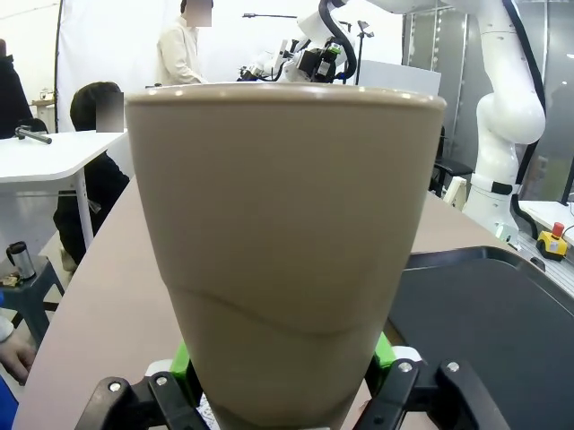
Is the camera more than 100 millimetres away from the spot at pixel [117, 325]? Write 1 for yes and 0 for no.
1
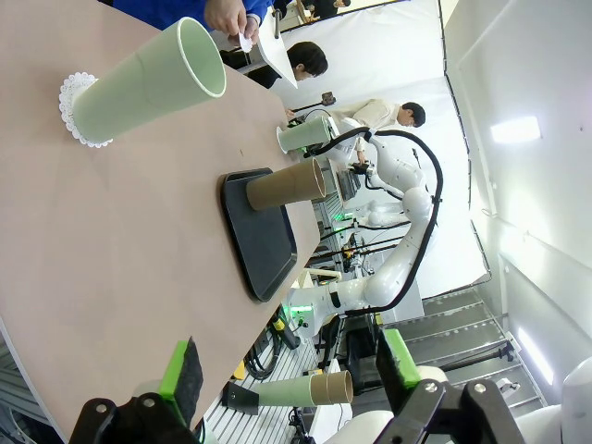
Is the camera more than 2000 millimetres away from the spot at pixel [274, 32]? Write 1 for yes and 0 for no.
0
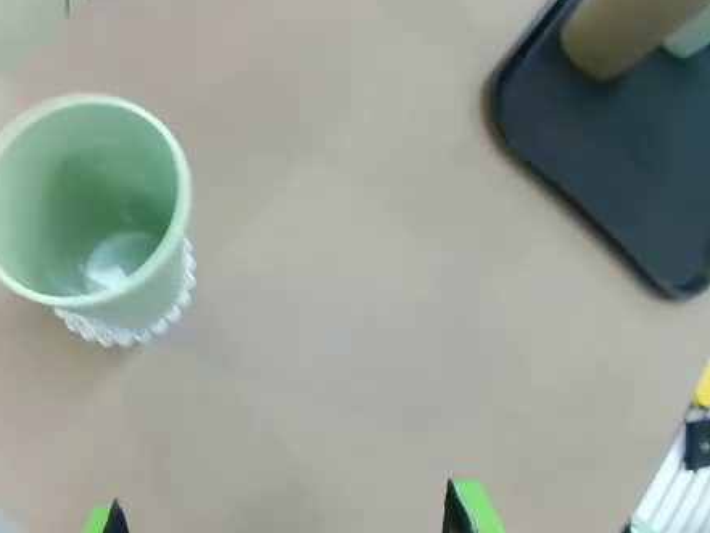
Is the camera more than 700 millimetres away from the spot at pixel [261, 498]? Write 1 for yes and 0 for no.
0
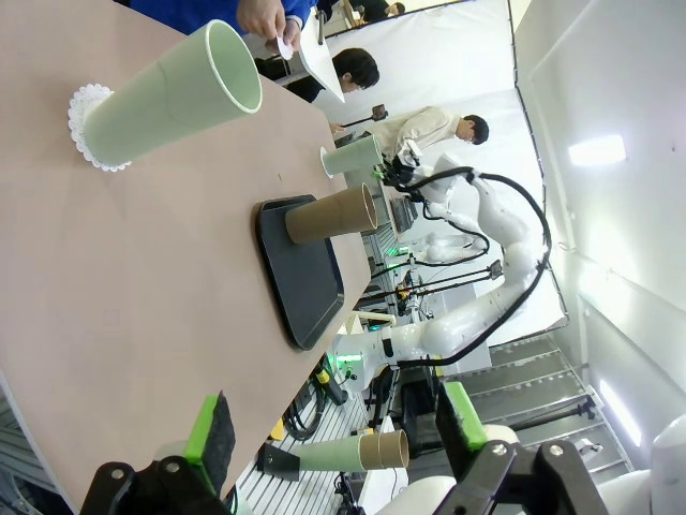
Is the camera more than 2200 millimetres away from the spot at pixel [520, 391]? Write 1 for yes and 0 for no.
1
